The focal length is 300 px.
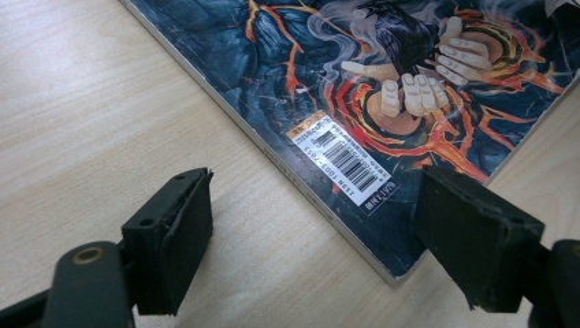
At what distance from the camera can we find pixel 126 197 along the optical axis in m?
0.107

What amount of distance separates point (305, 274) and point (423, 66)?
0.114m

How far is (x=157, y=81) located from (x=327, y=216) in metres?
0.098

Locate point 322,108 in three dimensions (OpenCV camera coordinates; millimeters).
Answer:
(13, -23, 125)

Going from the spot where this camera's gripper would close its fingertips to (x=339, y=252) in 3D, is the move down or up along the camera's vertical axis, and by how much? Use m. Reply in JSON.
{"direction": "down", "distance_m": 0.024}

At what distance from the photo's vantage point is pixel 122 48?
14.4 centimetres

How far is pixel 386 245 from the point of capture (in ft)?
0.322

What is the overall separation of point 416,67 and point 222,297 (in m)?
0.132

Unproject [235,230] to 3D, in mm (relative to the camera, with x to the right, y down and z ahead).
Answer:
(-19, 23, 105)

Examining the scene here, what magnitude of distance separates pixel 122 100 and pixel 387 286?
129mm

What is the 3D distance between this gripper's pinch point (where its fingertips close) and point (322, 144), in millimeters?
16

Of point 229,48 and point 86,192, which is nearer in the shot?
point 86,192

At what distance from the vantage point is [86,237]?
99 millimetres

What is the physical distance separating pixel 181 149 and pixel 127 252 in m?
0.063

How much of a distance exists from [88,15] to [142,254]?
153 mm

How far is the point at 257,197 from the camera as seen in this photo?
112 mm

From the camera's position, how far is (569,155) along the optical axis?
0.136 metres

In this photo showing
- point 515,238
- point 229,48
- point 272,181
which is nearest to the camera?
point 515,238

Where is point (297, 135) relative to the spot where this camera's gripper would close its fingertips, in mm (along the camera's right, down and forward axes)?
(-7, -19, 3)

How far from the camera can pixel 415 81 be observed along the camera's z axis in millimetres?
139

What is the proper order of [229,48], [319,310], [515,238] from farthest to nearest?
[229,48] → [319,310] → [515,238]

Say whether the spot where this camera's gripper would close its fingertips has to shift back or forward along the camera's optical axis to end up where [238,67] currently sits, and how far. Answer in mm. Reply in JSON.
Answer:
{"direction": "forward", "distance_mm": 19}

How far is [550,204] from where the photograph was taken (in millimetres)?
122

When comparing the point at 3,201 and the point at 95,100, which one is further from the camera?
the point at 95,100

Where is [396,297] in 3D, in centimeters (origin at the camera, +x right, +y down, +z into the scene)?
(3.5, 4.4, 9.8)

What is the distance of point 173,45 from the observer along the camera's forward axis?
0.136 metres

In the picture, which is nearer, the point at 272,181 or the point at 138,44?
the point at 272,181
